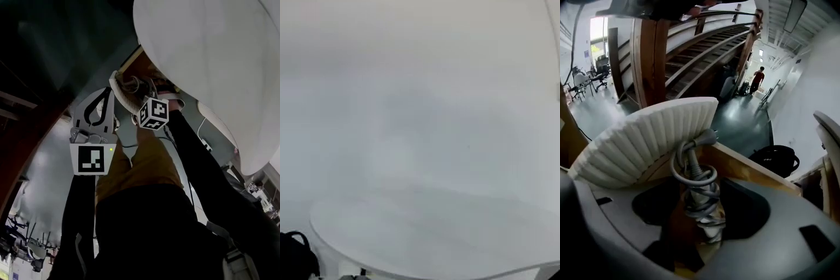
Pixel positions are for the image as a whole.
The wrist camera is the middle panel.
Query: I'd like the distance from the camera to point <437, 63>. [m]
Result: 0.801 meters.
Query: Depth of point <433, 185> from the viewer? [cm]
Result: 77.0 centimeters.
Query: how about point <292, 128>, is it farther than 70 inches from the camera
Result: Nope.
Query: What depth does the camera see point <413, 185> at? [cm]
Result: 76.4 centimeters.
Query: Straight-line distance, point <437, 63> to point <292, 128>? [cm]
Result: 73.4 centimeters.
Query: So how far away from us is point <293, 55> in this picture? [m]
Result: 0.757 meters.
